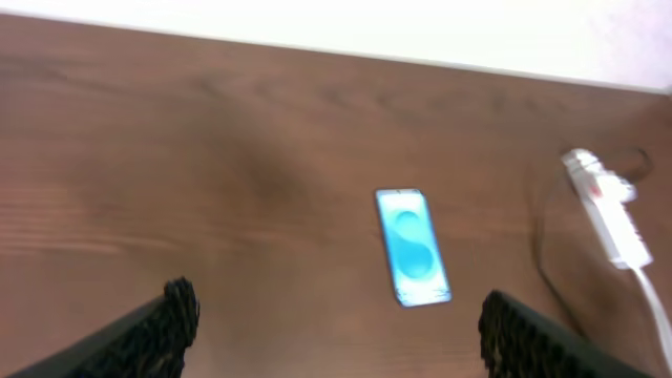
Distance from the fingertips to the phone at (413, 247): fifteen inches.
